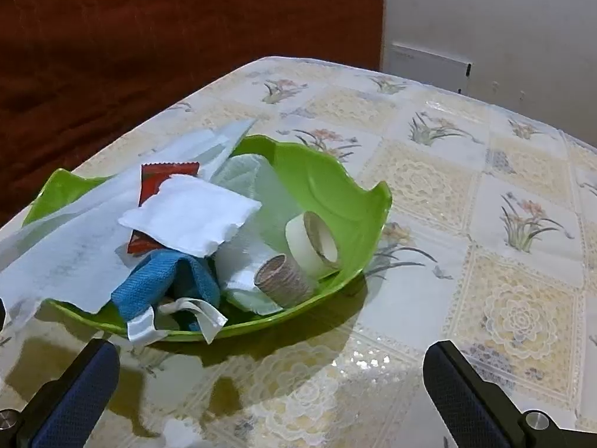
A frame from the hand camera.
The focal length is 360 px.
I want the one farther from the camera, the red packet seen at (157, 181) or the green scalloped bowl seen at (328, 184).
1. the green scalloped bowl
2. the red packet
1
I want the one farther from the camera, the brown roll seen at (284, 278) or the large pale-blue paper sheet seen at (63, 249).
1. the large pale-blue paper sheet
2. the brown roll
1
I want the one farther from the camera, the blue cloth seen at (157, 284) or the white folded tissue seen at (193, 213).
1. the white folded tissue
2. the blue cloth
1
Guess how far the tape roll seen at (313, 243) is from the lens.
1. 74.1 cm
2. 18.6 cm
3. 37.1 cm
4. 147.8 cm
2
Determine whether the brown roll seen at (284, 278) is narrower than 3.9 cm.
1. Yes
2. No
1
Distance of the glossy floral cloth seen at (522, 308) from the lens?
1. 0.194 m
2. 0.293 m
1
